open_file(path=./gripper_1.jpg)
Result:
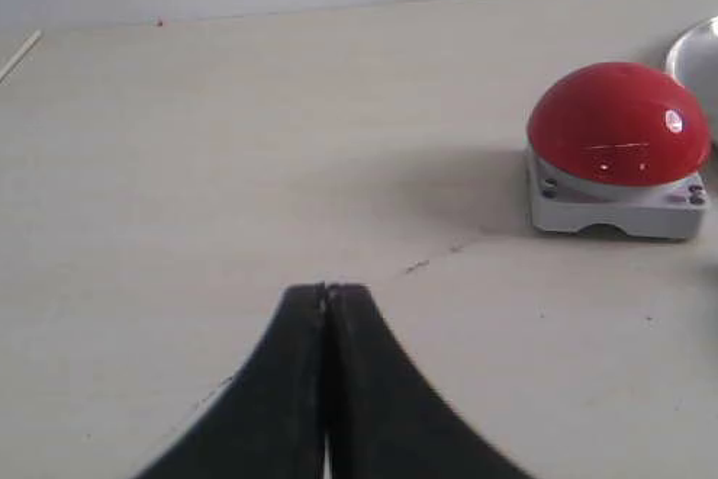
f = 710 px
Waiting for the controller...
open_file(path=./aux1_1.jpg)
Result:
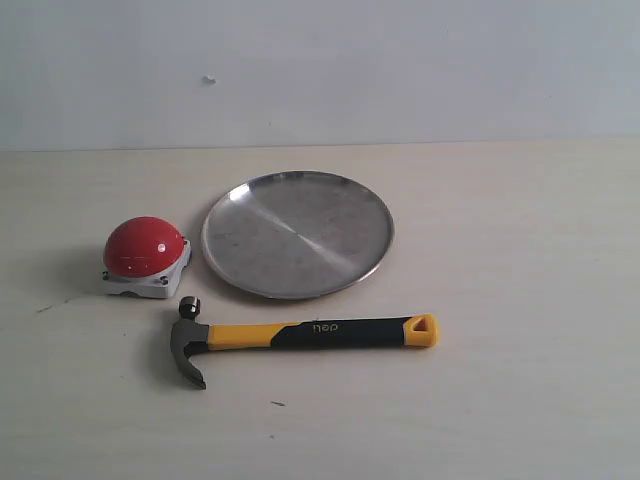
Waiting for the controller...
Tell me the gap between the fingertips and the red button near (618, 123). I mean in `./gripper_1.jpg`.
11.2 inches
